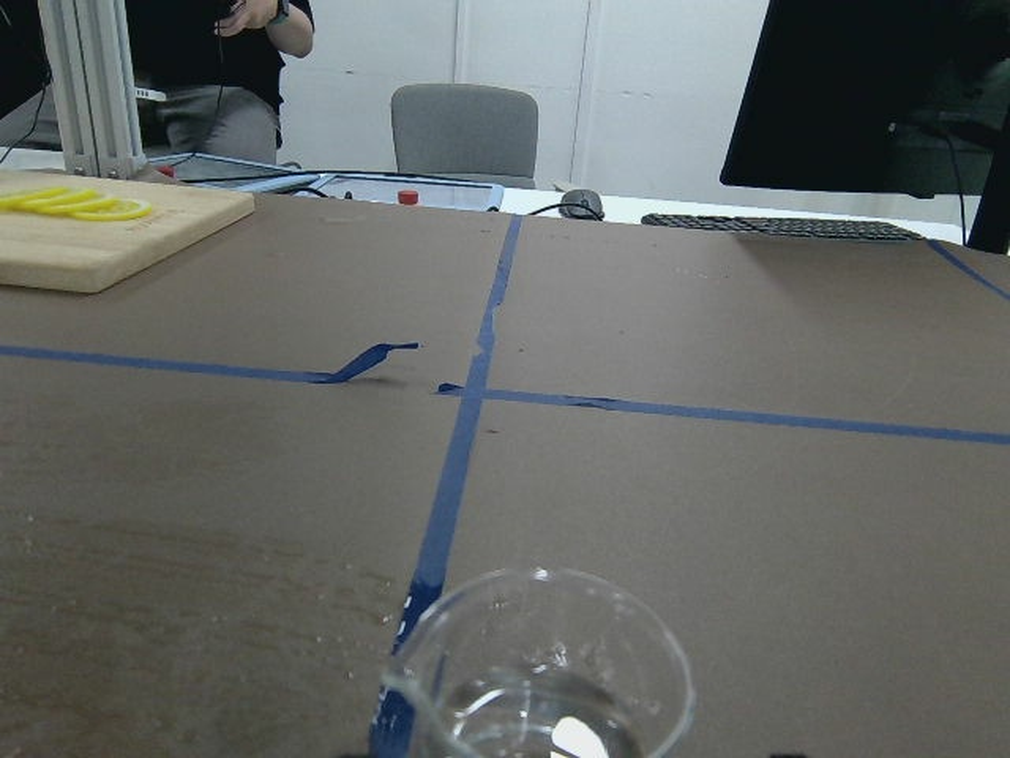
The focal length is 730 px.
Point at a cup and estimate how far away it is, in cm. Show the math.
Pixel: (545, 664)
Edge pixels: (392, 663), (687, 663)
Apparent size = 687 − 392 = 295 px
True size ≈ 8.5 cm
Distance from the camera = focal length × true size / apparent size = 730 × 8.5 / 295 = 21.0 cm
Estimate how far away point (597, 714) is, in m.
0.194
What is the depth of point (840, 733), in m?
0.194
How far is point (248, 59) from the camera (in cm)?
164.1
